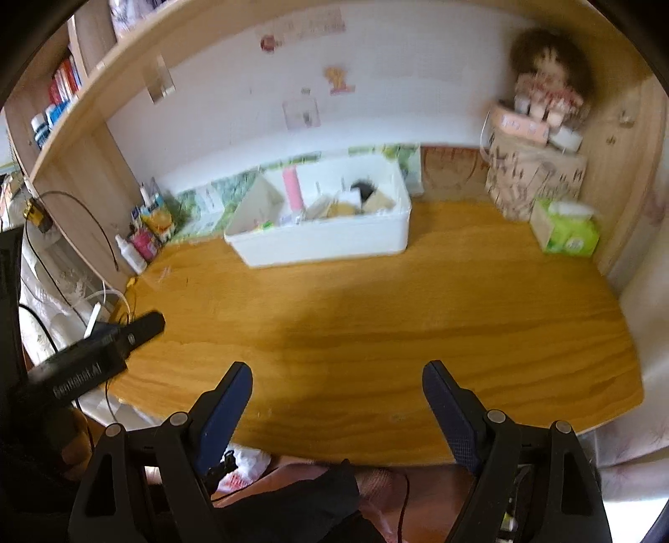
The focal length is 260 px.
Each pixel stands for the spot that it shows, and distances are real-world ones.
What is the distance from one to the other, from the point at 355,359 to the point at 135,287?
62.3 centimetres

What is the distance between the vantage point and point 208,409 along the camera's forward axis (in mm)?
77

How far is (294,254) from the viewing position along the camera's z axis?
0.430 m

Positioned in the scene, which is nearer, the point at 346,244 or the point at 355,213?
the point at 346,244

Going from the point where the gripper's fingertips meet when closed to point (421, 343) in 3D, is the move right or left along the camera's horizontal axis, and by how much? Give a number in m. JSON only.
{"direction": "right", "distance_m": 0.105}

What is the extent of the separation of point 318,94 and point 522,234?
0.485 m

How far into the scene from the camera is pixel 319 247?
41.5 centimetres

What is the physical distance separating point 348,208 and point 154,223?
55.3cm

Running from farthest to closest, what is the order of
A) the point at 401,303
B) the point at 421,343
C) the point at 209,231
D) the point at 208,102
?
the point at 209,231
the point at 208,102
the point at 401,303
the point at 421,343

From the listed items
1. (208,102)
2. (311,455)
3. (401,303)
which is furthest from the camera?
(208,102)

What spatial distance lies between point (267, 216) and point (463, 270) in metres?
0.432

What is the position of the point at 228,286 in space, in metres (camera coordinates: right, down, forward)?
(-0.206, -0.015, 0.453)

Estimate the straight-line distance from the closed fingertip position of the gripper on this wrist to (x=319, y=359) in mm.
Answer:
211

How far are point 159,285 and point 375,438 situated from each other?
57.3 centimetres

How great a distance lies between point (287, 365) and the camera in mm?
334

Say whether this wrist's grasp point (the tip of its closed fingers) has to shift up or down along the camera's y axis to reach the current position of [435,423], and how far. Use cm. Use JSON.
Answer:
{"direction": "down", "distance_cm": 11.0}

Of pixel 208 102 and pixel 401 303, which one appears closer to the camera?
pixel 401 303

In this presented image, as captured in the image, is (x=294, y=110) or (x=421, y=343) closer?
(x=421, y=343)

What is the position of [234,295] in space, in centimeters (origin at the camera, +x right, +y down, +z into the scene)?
(-18.6, 0.1, 43.6)

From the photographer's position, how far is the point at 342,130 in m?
0.461

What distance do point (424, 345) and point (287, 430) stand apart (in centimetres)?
20.3

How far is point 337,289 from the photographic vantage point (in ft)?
1.310

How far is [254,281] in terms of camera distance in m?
0.447

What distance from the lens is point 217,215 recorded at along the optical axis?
64.1 cm

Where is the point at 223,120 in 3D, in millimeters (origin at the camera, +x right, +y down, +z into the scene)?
(-261, -394, 439)

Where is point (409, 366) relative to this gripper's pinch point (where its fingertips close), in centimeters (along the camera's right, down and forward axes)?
(8.7, 5.2, 17.3)

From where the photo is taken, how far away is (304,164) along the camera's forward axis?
52.2 cm
